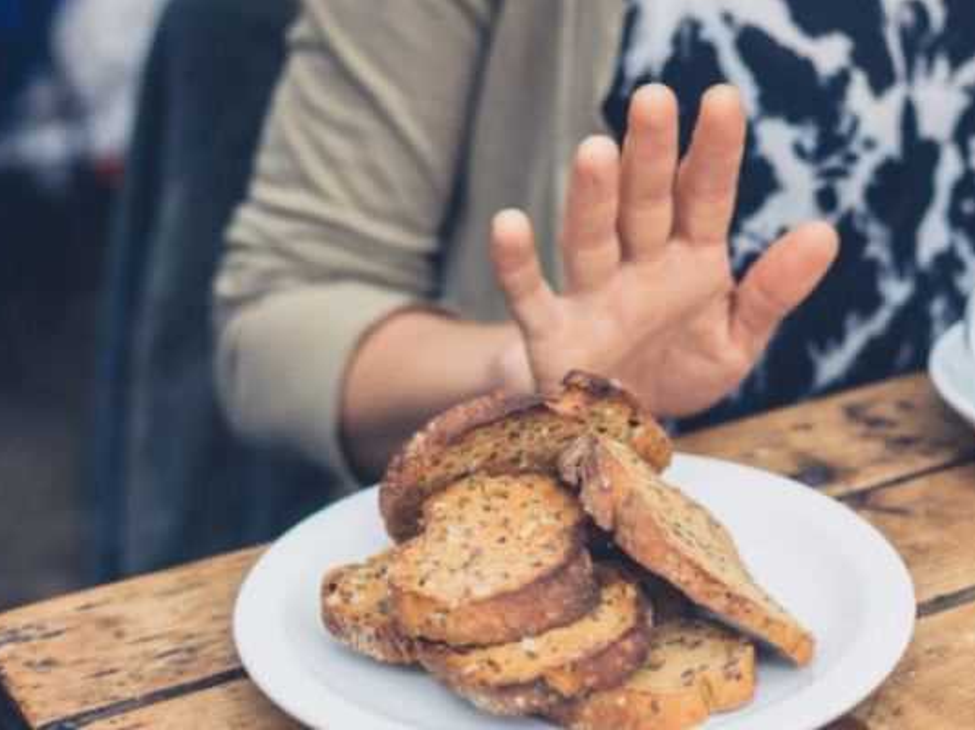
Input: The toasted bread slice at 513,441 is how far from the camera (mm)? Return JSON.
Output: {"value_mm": 1067}
